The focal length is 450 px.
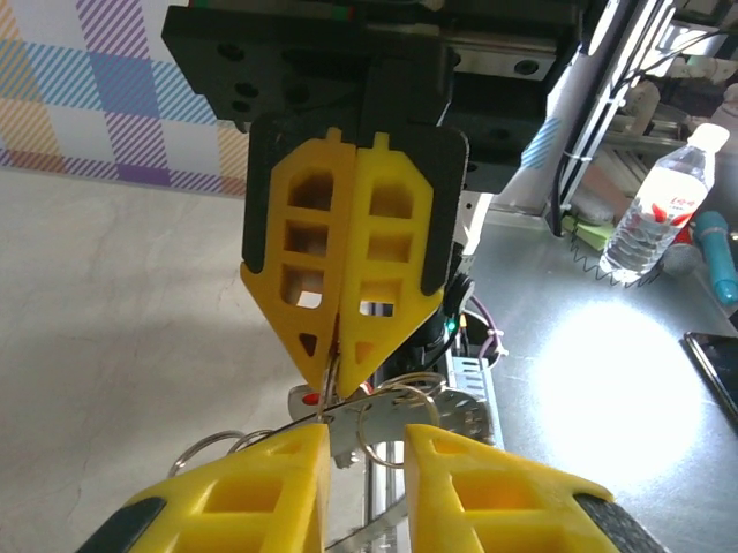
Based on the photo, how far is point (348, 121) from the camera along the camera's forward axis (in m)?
0.109

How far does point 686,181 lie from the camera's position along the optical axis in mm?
559

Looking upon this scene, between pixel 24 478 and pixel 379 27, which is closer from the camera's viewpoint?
pixel 379 27

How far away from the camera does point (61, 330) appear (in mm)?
483

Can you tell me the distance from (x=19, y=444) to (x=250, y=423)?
0.645 ft

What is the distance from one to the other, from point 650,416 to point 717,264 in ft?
1.112

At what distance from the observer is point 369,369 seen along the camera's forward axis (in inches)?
4.52

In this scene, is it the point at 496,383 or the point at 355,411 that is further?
the point at 496,383

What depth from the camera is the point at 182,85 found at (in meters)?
0.670

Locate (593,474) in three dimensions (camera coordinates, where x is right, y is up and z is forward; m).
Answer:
(0.227, -0.193, 0.441)

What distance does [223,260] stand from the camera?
1.952 ft

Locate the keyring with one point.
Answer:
(381, 415)

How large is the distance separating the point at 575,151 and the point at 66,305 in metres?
0.714

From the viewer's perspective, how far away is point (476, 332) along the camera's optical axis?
0.557 metres

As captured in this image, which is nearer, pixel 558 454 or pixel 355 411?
pixel 355 411

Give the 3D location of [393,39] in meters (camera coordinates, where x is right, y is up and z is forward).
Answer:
(0.008, 0.058, 0.109)

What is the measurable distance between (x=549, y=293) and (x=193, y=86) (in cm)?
59.8

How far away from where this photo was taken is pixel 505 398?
1.623 ft
